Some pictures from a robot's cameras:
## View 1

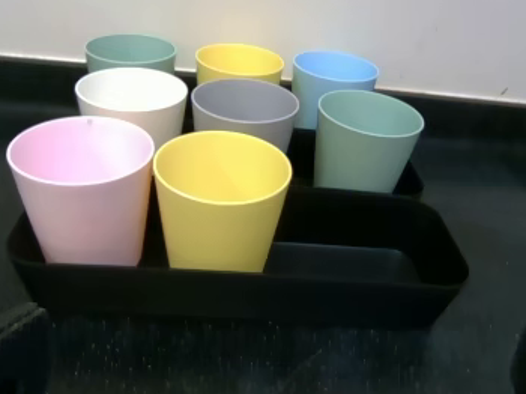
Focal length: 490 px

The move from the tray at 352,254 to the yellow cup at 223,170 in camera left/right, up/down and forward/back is 9.3 cm left, 6.1 cm up and 4.6 cm back.
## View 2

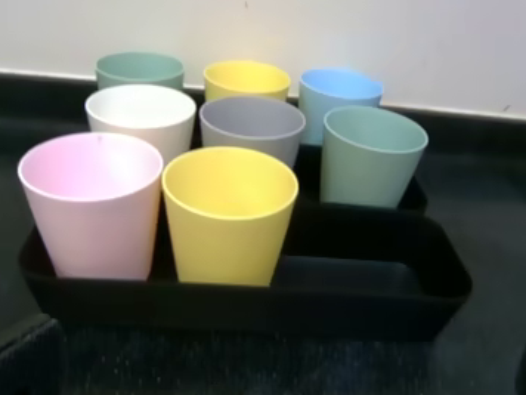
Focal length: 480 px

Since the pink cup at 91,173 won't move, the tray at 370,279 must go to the left in the image to meet it.
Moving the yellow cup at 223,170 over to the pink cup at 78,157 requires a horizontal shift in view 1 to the left.
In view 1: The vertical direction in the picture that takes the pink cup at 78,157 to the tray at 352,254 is down.
